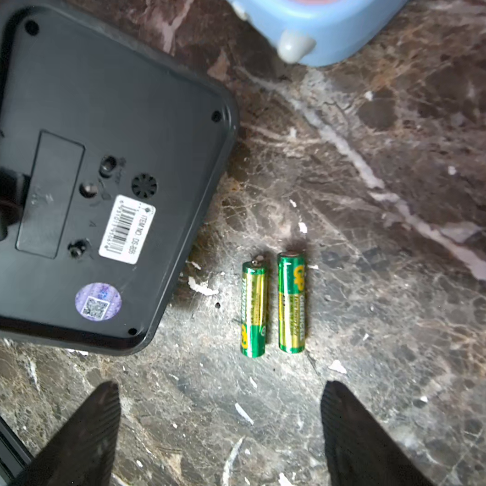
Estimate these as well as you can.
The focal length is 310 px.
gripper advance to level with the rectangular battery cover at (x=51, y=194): 6.8 cm
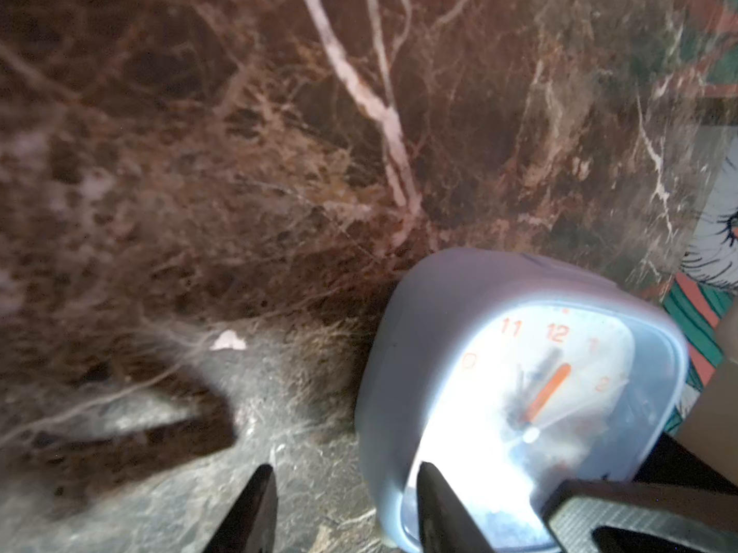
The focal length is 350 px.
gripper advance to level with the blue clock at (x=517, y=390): 3.3 cm
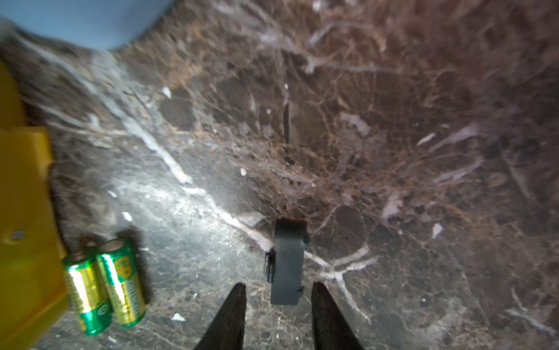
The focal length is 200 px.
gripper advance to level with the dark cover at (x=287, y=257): 1.8 cm
